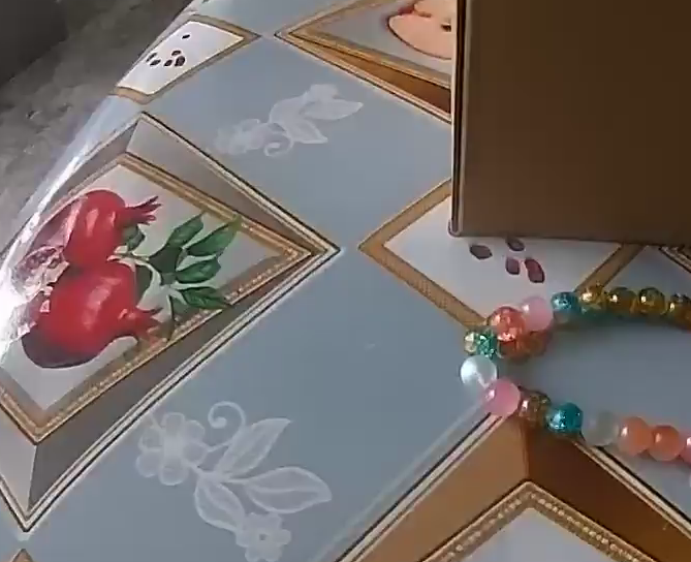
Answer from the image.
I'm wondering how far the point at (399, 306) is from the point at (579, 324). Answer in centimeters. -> 5.6 centimetres.
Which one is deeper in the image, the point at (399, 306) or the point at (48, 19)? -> The point at (48, 19).
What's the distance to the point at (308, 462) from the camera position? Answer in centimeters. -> 16.9 centimetres.
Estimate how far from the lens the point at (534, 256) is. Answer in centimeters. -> 20.3 centimetres.
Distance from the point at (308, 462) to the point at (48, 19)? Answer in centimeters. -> 152.2 centimetres.
